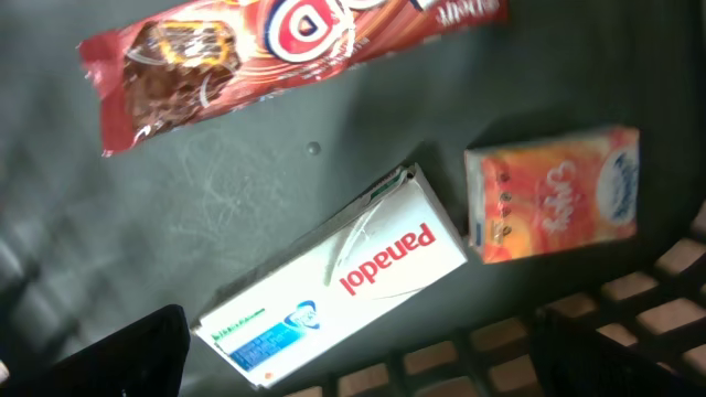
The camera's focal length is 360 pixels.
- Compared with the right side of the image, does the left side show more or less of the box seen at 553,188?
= less
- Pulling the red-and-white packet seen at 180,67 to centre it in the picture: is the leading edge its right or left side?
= right
